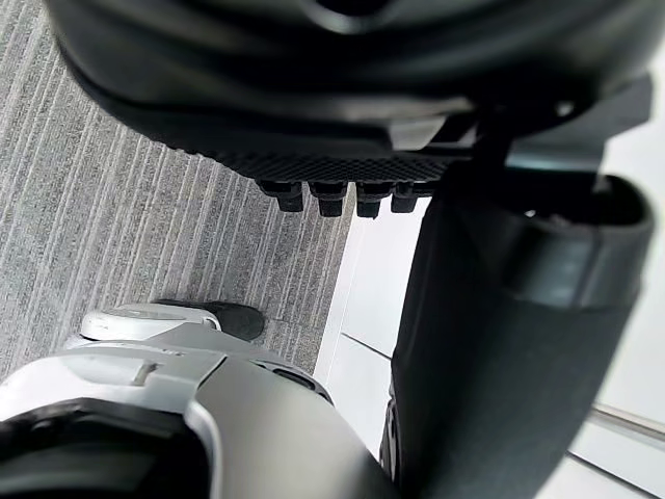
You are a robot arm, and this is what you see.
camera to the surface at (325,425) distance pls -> 8.4 centimeters
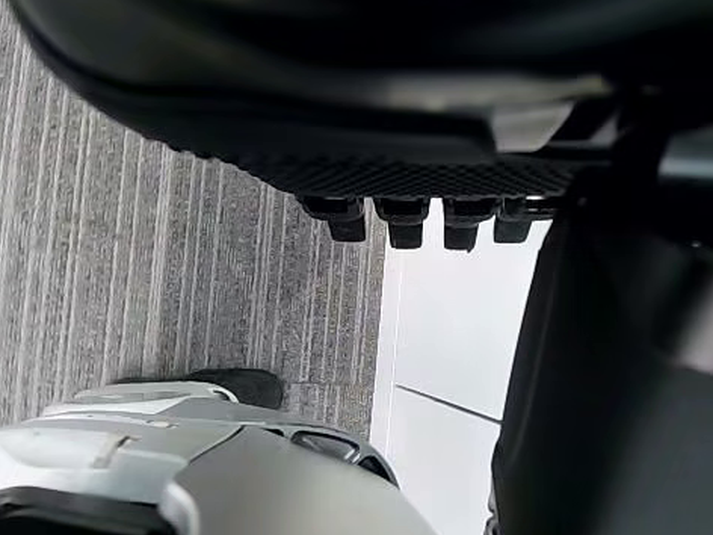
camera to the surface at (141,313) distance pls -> 58.4 centimeters
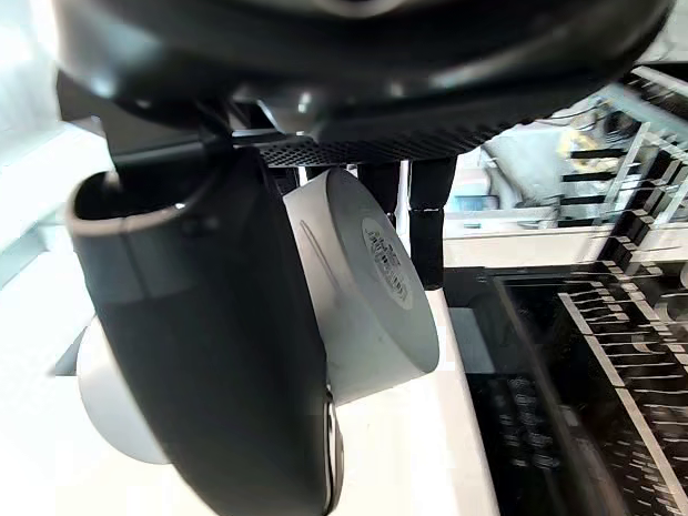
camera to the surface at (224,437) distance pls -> 6.0 centimeters
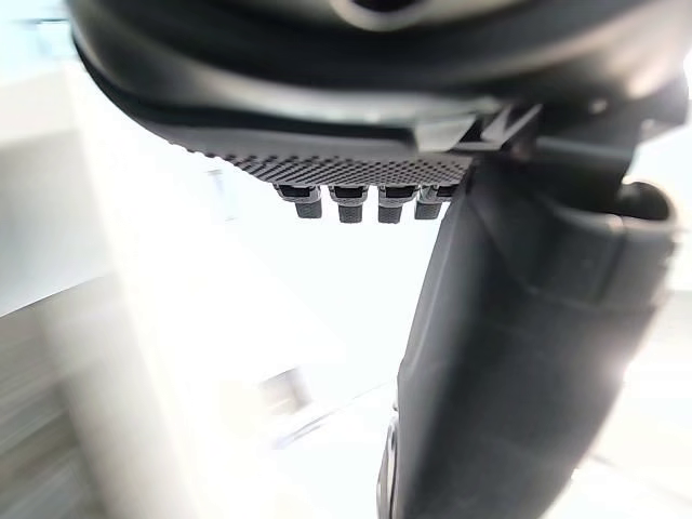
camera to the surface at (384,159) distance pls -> 6.0 centimeters
